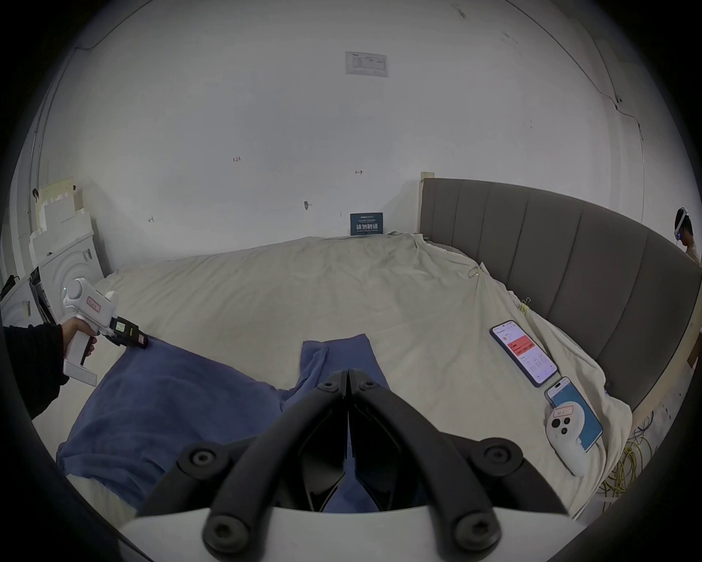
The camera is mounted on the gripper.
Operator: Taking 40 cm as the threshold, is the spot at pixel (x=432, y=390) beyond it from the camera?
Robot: No.
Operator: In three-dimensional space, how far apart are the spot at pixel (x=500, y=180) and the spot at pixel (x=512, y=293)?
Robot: 111.4 cm.
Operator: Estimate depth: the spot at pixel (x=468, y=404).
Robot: 23.9 cm.
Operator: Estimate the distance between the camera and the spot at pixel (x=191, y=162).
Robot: 75.1 cm.
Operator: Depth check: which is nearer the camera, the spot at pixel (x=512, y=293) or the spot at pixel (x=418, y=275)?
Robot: The spot at pixel (x=512, y=293).
